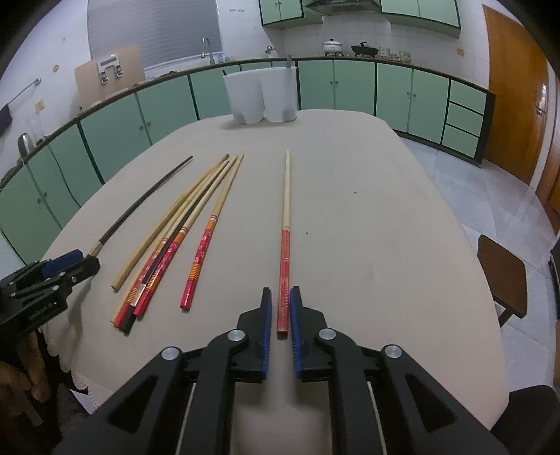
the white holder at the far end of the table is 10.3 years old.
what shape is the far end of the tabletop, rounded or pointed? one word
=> rounded
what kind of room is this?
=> it's a kitchen with a curved counter and cabinets running along the walls.
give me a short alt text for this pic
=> chopsticks laid out on a kitchen table
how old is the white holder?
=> 10.3 years
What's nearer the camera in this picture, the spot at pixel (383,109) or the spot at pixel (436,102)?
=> the spot at pixel (436,102)
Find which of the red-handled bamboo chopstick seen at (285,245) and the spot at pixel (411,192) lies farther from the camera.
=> the spot at pixel (411,192)
